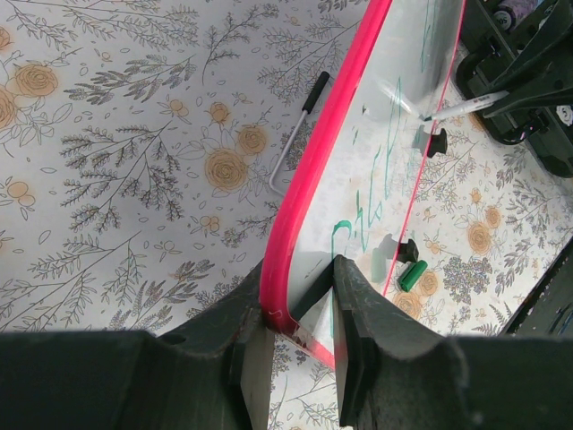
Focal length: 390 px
[INFO] the marker @ x=470, y=105 L/R of the jaws: right
[INFO] end effector lateral offset to the thin metal prop @ x=316, y=92: 0.4 cm to the right
[INFO] TCP to the marker @ x=470, y=105 along tool axis: 20.7 cm
[INFO] the thin metal prop @ x=316, y=92 forward offset from the jaw tips along the tool axis: 27.6 cm
